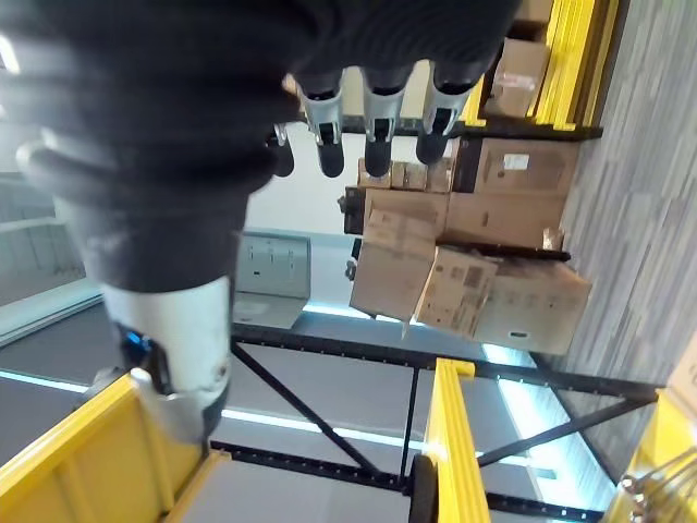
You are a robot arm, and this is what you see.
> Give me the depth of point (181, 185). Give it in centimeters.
7.2cm
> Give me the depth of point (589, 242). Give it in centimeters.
124.1cm
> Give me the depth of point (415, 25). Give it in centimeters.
7.8cm
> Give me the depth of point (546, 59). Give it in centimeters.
117.4cm
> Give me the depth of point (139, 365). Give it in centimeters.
16.7cm
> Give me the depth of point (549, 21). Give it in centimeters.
118.4cm
